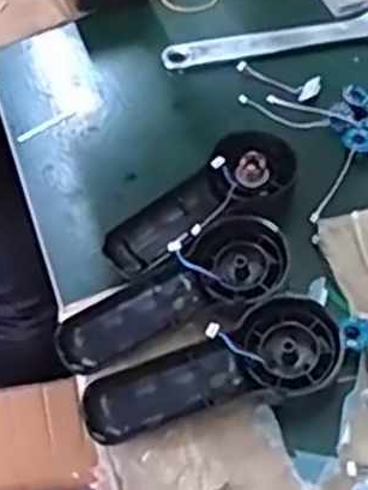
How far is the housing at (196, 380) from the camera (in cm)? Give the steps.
Edge pixels: (81, 402), (341, 334)
Physical size ~ 15.7 cm
Apparent size = sqrt((341 - 81)**2 + (402 - 334)**2) = 269 px
Focal length ~ 810 px
Depth = focal length * physical size / apparent size = 810 * 15.7 / 269 = 47.3 cm
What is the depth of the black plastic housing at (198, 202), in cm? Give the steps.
Edge pixels: (123, 278), (286, 143)
Physical size ~ 14.3 cm
Apparent size = sqrt((286 - 123)**2 + (278 - 143)**2) = 212 px
Depth = focal length * physical size / apparent size = 810 * 14.3 / 212 = 54.6 cm
